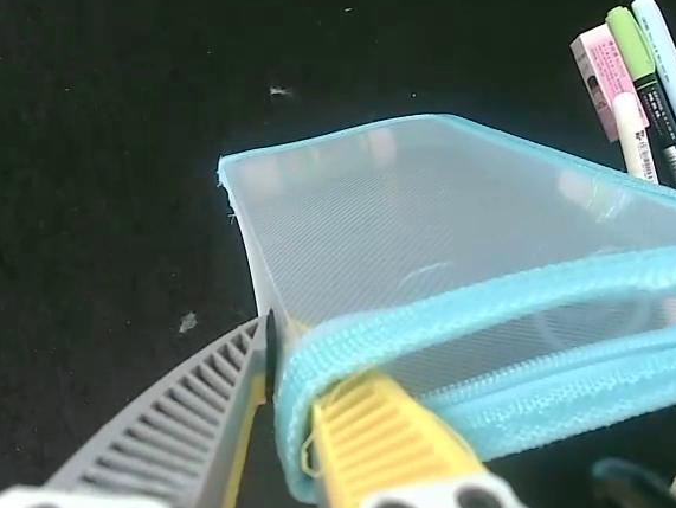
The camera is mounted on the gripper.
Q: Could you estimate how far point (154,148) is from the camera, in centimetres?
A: about 30 centimetres
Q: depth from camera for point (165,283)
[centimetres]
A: about 29 centimetres
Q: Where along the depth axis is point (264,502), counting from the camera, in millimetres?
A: about 290 millimetres
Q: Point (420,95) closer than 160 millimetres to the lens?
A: no
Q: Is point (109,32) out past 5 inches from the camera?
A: yes
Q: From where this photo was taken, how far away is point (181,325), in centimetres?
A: about 29 centimetres
